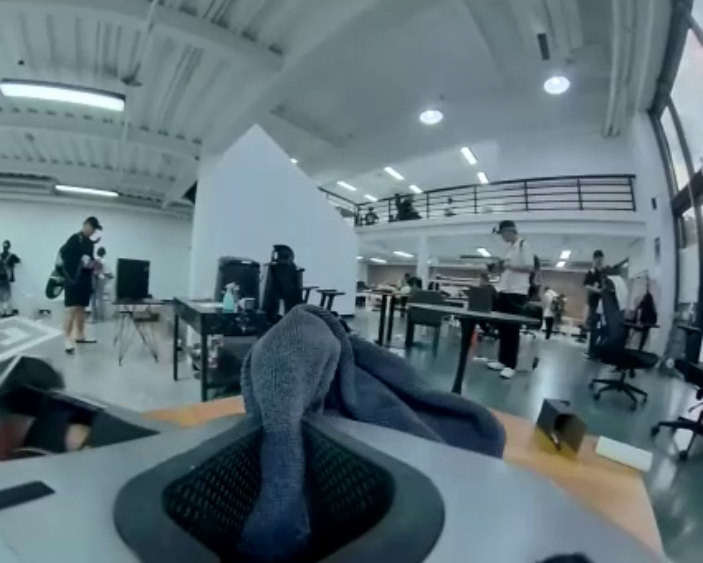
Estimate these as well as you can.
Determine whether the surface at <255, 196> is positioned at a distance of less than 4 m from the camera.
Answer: Yes
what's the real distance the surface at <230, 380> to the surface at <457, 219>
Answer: 5.83 m
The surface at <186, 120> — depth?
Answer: 2.18 m
